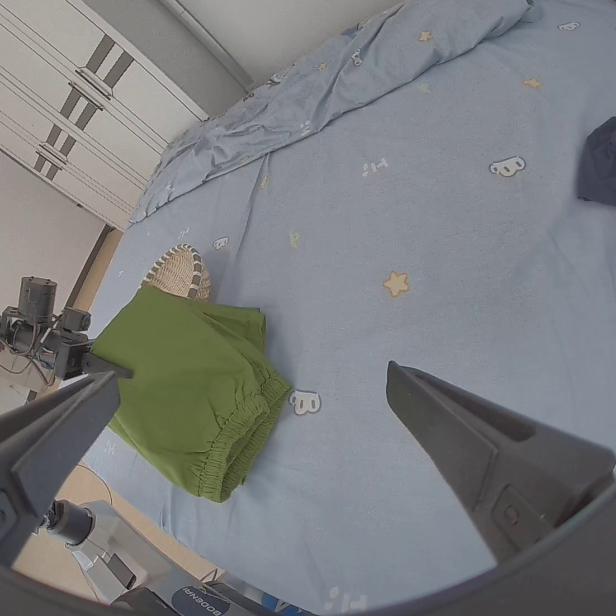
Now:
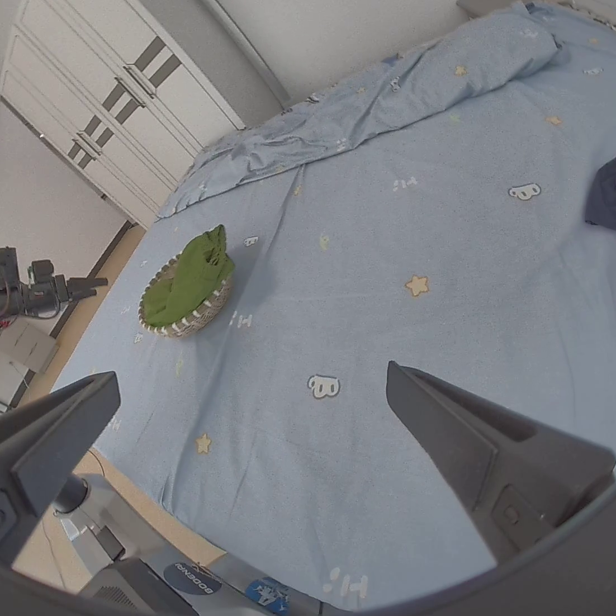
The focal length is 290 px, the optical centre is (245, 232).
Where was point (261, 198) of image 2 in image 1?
[228, 194]
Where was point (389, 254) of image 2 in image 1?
[364, 249]
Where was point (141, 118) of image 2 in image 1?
[101, 121]
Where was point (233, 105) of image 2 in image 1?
[193, 97]
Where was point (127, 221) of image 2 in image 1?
[106, 225]
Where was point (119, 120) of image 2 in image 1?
[79, 126]
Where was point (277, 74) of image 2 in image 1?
[237, 58]
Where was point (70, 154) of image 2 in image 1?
[36, 167]
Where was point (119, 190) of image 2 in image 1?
[91, 197]
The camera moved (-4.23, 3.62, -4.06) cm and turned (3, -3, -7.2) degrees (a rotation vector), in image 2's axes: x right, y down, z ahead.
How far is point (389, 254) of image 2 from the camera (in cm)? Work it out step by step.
Same point in image 1: (364, 249)
Lens distortion: too large to triangulate
Depth ≈ 45.8 cm
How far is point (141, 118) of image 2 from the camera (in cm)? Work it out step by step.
Same point in image 1: (101, 121)
Lens distortion: too large to triangulate
Depth ≈ 166.6 cm
